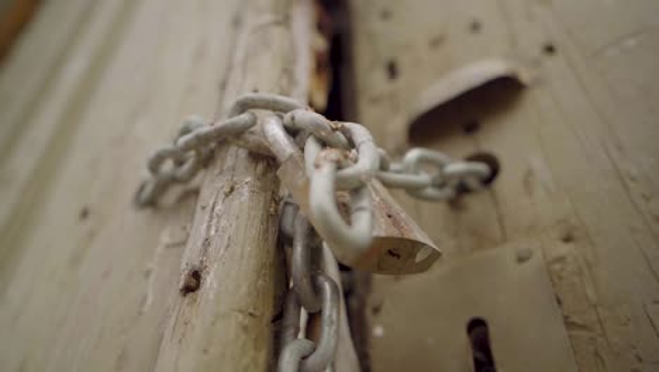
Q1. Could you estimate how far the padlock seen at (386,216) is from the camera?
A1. The depth is 19.1 cm.

